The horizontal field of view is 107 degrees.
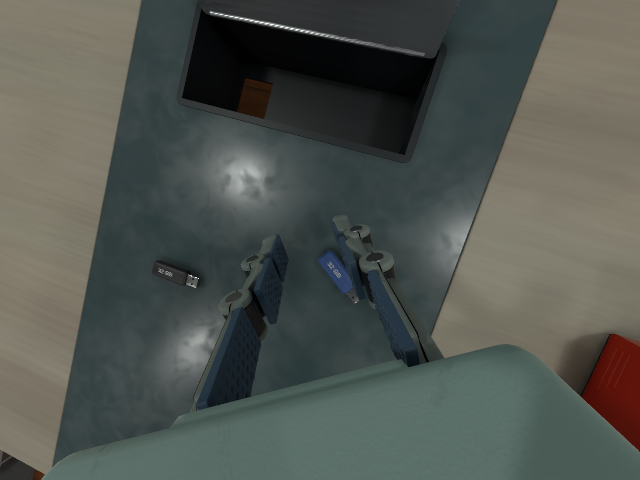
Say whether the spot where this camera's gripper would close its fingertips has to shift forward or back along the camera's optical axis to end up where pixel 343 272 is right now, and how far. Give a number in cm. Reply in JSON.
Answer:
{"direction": "forward", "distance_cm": 6.6}

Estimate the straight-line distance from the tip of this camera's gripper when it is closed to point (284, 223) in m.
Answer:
0.09

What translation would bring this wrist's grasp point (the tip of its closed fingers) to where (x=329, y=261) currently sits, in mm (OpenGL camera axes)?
(17, -14, -68)

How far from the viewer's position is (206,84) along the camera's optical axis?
28.6 centimetres

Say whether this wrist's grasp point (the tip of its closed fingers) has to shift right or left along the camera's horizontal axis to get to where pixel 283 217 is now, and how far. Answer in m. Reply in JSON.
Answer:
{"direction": "left", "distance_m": 0.031}

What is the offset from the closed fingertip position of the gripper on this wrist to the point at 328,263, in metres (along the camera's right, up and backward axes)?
(0.016, -0.016, -0.068)

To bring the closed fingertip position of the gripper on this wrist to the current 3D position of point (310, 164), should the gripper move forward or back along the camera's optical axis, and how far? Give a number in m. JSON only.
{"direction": "forward", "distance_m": 0.073}

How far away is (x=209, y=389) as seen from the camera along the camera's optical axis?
0.07 meters

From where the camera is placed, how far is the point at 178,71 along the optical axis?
0.26 metres

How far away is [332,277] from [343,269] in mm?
14

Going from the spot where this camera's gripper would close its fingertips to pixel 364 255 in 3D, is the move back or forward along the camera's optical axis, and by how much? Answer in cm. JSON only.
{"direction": "back", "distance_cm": 5.4}

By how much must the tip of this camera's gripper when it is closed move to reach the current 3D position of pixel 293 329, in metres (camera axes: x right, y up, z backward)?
(-0.021, -0.089, -0.088)

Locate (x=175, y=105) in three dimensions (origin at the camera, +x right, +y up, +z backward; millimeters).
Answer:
(-160, 149, -263)

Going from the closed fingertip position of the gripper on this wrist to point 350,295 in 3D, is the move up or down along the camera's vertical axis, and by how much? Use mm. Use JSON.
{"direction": "down", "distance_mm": 48}

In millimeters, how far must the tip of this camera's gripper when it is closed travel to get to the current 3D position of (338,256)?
80

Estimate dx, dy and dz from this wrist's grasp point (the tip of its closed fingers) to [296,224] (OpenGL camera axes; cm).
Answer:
(-1.7, 2.4, -8.0)

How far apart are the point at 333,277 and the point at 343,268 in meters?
0.01

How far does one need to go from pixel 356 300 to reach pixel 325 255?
0.179 feet

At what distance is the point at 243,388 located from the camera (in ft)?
0.29

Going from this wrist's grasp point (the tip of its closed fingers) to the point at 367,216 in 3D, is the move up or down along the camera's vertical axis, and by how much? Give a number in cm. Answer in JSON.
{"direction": "up", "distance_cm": 3.1}
